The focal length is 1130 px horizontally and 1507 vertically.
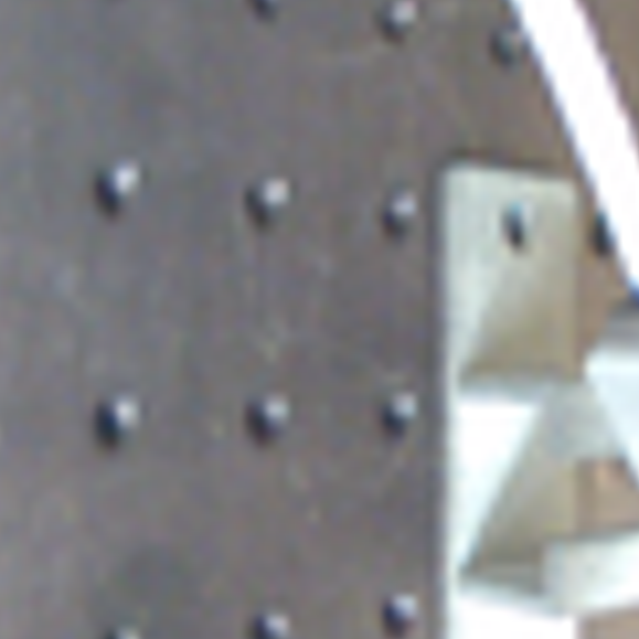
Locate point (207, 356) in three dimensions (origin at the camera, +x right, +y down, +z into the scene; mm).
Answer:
(-17, 4, 168)

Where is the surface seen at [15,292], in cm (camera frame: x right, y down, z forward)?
(-4.2, -0.3, 15.2)

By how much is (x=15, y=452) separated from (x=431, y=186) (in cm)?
7.9

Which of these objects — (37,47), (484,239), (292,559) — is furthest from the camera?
(484,239)

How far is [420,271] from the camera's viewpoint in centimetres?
19.0

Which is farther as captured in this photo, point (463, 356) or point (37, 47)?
point (463, 356)

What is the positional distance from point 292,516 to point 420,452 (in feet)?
0.086

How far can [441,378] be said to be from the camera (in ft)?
0.630

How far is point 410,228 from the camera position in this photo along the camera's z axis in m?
0.189

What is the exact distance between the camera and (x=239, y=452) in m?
0.170

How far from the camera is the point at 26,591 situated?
152mm

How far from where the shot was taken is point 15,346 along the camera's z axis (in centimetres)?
15.2

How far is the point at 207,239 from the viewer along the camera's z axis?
16.8cm

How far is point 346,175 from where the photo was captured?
0.182 meters

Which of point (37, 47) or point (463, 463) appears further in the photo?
point (463, 463)
